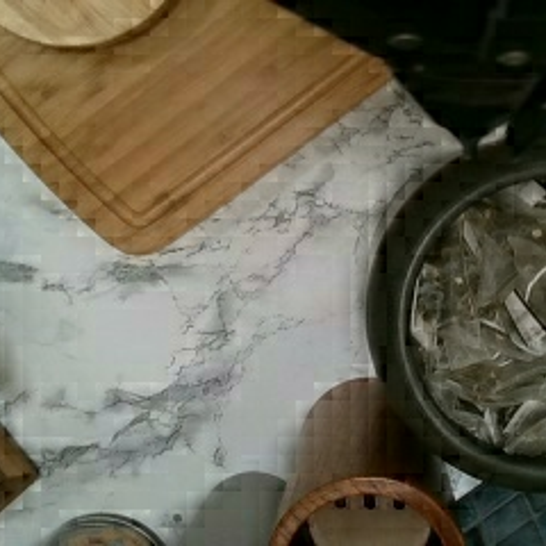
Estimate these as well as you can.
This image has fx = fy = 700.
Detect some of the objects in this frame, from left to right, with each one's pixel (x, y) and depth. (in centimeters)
- wooden cylindrical container: [360, 476], 30.5 cm
- tea bag: [428, 299], 30.6 cm
- tea bag: [442, 394], 31.1 cm
- tea bag: [458, 267], 30.0 cm
- tea bag: [462, 342], 30.7 cm
- tea bag: [497, 276], 28.5 cm

